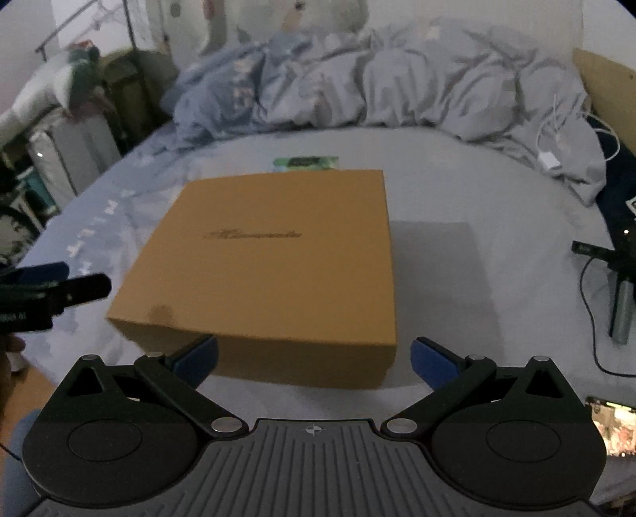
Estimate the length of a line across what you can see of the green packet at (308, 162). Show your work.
Actual size: about 12.6 cm
Edge pixels: (273, 164), (338, 162)
Apparent size = sqrt((338 - 273)^2 + (164 - 162)^2) = 65 px
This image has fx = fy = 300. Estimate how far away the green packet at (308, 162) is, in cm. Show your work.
Depth = focal length * actual size / apparent size = 300 * 12.6 / 65 = 58.2 cm
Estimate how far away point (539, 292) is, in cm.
36.0
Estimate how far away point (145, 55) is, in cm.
113.4
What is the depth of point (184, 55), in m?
1.168
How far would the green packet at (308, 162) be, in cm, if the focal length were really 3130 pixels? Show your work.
Depth = focal length * actual size / apparent size = 3130 * 12.6 / 65 = 606.7 cm
